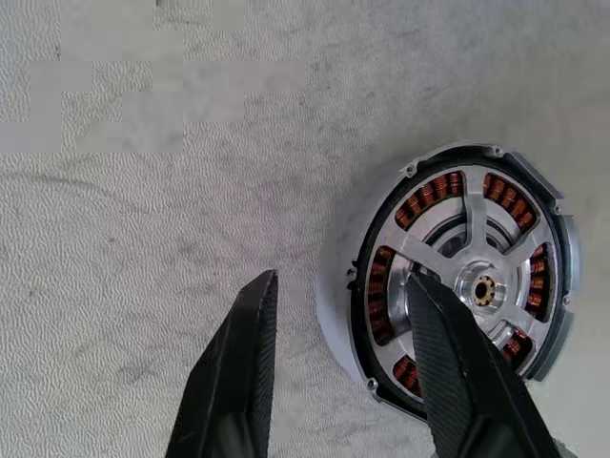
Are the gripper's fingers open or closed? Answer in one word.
Open
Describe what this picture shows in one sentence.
Two black ridged gripper fingers reach in from the bottom of the view, one of them over a round silver and black motor with copper windings that sits on a textured grey surface.
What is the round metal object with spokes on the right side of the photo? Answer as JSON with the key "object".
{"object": "electric motor"}
How long would a straight line from the surface at <392, 46> to the spoked rotor near <476, 281> be? (in centimetres)
Between the surface at <392, 46> and the spoked rotor near <476, 281>, the distance is 9.4cm.
Estimate the distance between the camera and the surface at <512, 338>. (in centimetres)
In this image, the depth of the surface at <512, 338> is roughly 12.1cm.
whether the surface at <358, 52> is farther from the viewer than the surface at <451, 243>
yes
How far from the camera would you say the spoked rotor near <476, 281> is? (in centimetres)
The spoked rotor near <476, 281> is at a depth of 11.0cm.
